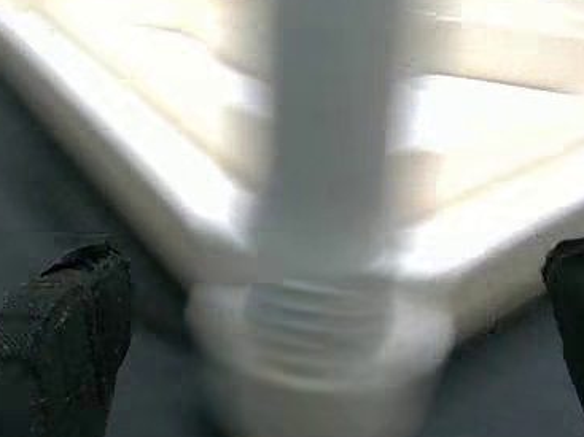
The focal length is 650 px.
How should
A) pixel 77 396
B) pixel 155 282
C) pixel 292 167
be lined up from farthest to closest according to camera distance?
pixel 155 282
pixel 292 167
pixel 77 396

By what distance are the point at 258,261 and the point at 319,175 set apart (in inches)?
0.85

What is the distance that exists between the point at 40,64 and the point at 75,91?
39 mm

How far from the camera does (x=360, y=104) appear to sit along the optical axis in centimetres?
10.8

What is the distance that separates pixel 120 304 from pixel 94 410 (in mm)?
17

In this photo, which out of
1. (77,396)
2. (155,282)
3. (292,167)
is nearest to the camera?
(77,396)

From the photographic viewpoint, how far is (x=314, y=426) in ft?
0.44

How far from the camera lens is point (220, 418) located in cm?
14.1

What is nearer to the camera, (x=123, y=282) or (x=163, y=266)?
(x=123, y=282)

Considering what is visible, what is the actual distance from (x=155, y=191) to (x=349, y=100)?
0.09m

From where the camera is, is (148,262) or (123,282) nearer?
(123,282)

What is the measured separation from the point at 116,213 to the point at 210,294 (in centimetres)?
8.9

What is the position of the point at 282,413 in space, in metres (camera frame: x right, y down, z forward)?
(-0.002, 0.041, 0.135)

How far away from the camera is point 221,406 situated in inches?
5.54

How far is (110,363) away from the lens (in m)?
0.09

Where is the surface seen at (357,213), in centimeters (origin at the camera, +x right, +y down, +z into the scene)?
(1.2, -0.1, 11.8)

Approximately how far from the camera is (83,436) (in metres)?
0.08

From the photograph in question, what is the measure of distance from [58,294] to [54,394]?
1.3cm

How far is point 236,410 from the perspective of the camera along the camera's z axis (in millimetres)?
138

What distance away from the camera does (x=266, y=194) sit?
11.6 centimetres

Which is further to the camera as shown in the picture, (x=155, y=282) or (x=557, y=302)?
(x=155, y=282)

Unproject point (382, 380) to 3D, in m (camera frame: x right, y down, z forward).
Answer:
(0.019, 0.034, 0.135)

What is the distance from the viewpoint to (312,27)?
104 millimetres
